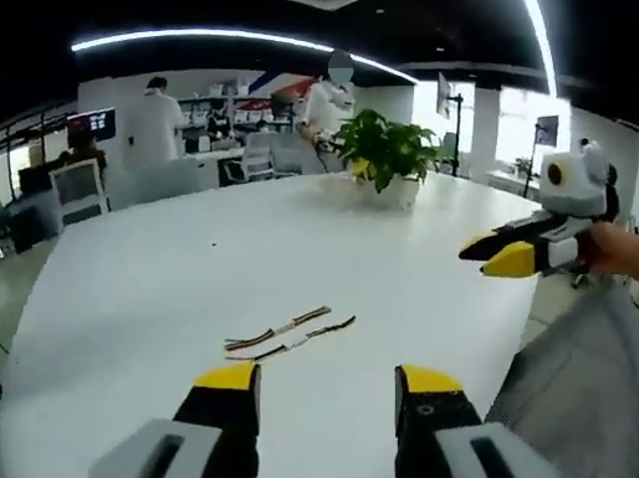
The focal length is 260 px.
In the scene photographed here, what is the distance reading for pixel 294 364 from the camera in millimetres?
279

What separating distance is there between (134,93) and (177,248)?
5641 mm

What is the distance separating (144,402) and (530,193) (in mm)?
3404

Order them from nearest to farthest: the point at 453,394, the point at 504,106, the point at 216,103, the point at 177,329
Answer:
the point at 453,394 < the point at 177,329 < the point at 504,106 < the point at 216,103

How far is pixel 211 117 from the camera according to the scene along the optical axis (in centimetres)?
508.4

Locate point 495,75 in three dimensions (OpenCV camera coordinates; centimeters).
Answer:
(340.3, -329.9, 353.5)

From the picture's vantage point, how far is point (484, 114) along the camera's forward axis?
13.227 ft

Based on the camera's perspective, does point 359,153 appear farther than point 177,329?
Yes

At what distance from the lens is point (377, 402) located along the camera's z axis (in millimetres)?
228

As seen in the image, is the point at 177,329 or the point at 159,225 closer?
the point at 177,329

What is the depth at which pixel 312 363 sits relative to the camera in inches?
11.13

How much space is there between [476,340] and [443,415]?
1.014 ft

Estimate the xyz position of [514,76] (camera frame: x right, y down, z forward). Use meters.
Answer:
(3.670, -3.198, 3.243)

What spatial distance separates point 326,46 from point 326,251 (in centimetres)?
508.2

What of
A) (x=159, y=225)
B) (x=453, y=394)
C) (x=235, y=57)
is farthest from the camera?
(x=235, y=57)

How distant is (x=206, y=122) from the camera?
16.676 feet

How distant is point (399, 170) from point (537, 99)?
5.00 metres

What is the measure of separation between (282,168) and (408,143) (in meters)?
1.94

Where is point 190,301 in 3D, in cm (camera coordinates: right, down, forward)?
(-20.9, 9.9, 38.0)

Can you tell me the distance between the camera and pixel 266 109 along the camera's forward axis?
5.49 metres

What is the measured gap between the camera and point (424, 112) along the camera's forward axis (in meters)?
4.97

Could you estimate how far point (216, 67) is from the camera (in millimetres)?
4566

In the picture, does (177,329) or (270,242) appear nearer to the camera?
(177,329)
